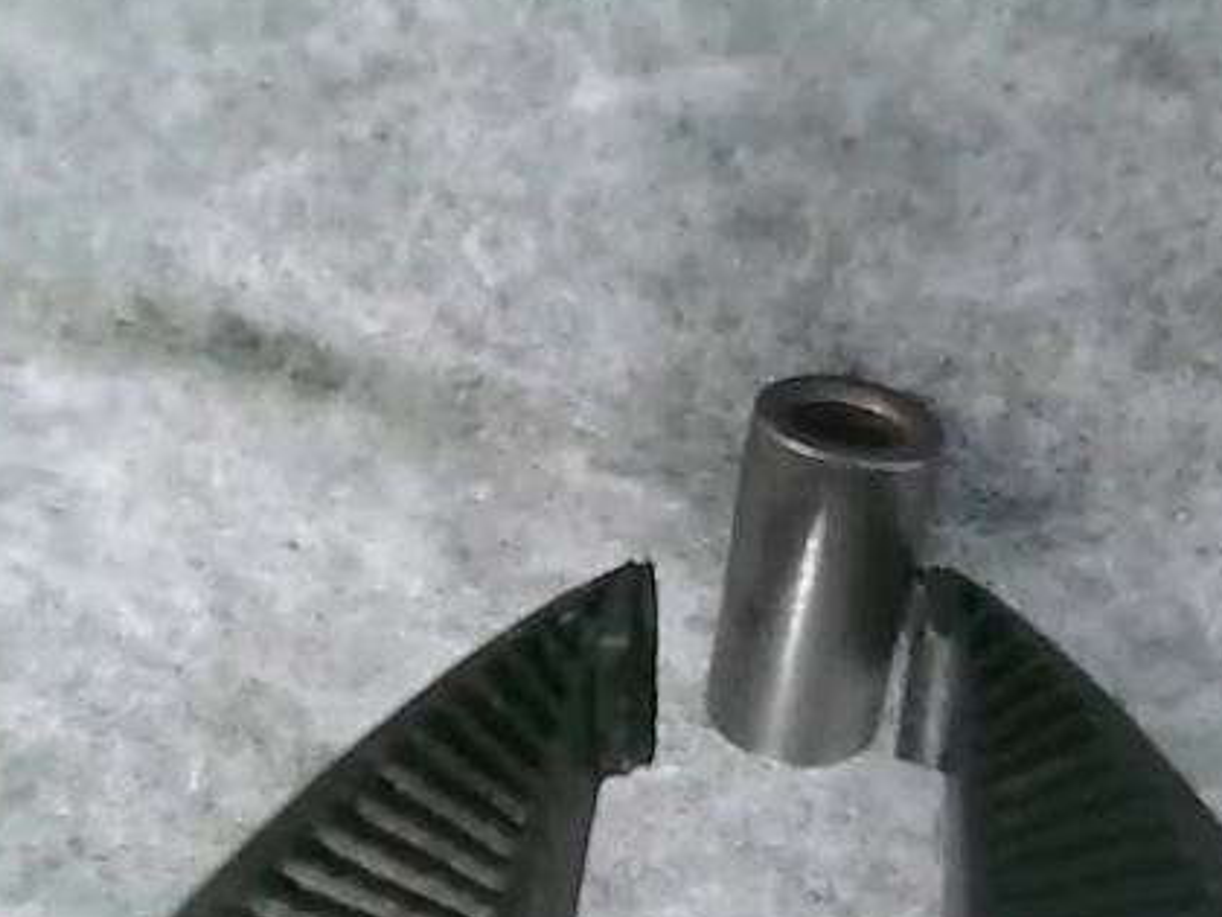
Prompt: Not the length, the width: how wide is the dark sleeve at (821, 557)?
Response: 1.8 centimetres

